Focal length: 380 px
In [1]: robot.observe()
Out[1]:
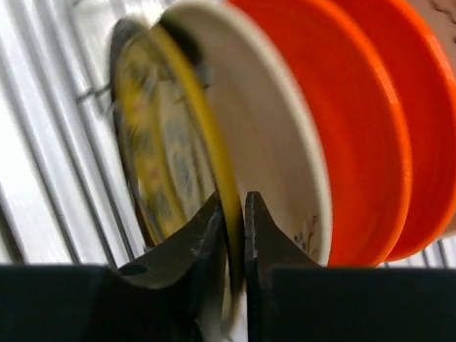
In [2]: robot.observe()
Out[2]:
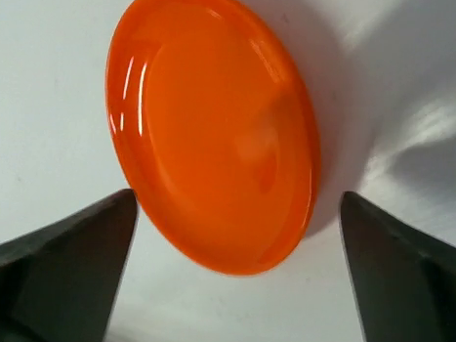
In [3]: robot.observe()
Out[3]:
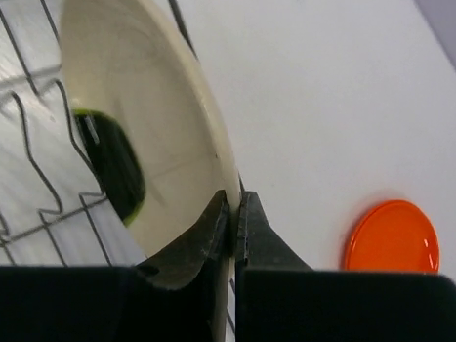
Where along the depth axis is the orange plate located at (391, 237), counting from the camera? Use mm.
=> 480 mm
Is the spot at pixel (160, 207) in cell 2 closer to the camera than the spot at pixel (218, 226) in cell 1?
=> No
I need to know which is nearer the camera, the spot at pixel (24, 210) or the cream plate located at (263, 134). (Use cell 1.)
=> The cream plate located at (263, 134)
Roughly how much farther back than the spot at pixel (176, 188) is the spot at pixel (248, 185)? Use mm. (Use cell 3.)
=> 202 mm
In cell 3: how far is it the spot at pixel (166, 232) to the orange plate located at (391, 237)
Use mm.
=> 366 mm
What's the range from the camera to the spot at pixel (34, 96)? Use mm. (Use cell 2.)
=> 361 mm
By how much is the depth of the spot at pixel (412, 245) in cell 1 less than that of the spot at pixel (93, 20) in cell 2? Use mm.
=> 96 mm
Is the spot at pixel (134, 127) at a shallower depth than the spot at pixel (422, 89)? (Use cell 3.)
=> Yes
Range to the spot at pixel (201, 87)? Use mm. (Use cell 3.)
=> 140 mm
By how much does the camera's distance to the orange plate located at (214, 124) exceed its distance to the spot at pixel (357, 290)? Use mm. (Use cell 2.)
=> 80 mm
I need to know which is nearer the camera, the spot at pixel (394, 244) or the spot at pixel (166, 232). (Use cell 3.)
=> The spot at pixel (166, 232)
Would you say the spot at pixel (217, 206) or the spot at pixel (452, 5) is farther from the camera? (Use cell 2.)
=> The spot at pixel (217, 206)
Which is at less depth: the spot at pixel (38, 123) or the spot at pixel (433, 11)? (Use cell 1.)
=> The spot at pixel (433, 11)
